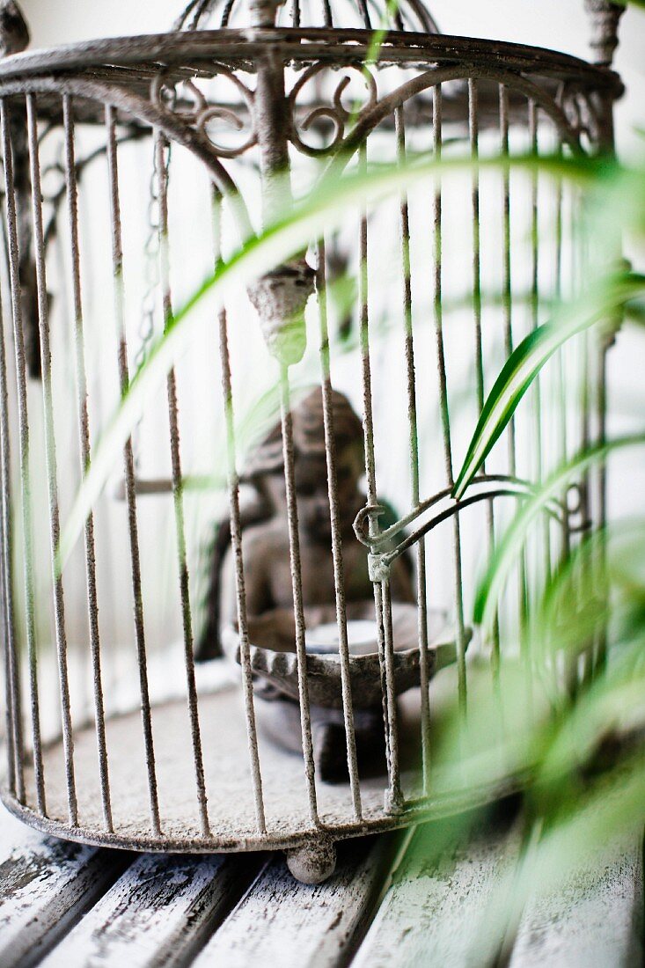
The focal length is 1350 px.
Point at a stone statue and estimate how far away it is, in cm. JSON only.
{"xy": [315, 568], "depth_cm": 73.9}
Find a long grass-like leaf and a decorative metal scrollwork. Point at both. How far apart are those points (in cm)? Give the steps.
Long grass-like leaf: at (255, 267), depth ≈ 39.0 cm
Decorative metal scrollwork: at (205, 110), depth ≈ 53.9 cm
Gap across the image ≈ 9.1 cm
Depth gap = 53.9 - 39.0 = 14.9 cm
Straight-line distance = √(gap across the image² + depth gap²) = √(9.1² + 14.9²) = 17.5 cm
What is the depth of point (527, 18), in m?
0.85
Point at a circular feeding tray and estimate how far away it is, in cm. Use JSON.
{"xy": [328, 654], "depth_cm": 65.4}
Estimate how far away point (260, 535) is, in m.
0.73
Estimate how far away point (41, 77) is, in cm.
55.7
